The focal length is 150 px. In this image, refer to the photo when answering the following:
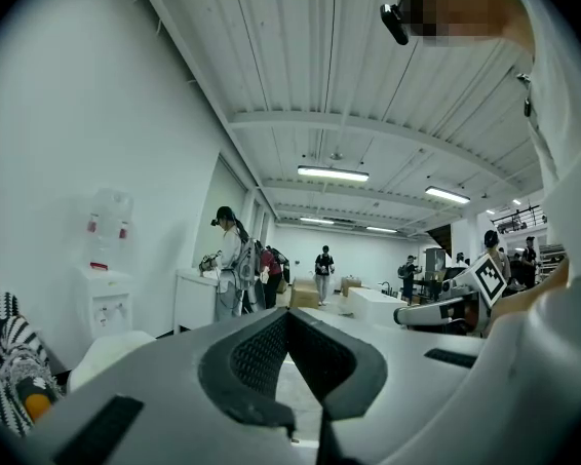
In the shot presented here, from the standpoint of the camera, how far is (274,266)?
108.41 inches

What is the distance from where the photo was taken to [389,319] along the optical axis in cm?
223.9

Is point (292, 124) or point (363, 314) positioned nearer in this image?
point (292, 124)

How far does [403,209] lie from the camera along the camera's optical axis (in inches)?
156.85

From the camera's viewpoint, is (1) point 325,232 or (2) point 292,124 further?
(1) point 325,232

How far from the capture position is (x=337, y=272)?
195.18 inches

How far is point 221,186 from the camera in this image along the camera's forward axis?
2.448 metres

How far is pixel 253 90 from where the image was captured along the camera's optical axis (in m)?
1.410

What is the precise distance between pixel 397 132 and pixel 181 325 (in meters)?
3.427

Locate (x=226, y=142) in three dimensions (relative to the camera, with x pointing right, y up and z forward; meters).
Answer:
(-0.977, 1.392, 2.074)

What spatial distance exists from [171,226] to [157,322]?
1010 mm

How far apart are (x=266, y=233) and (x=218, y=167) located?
8.203ft

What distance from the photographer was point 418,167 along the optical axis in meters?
2.225

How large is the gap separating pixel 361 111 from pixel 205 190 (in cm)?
220.0

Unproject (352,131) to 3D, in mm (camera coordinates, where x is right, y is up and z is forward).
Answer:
(763, 1228, 1630)

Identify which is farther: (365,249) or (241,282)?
(365,249)

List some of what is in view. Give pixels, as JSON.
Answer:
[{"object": "chair", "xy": [105, 353]}]

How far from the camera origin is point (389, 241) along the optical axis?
16.489ft
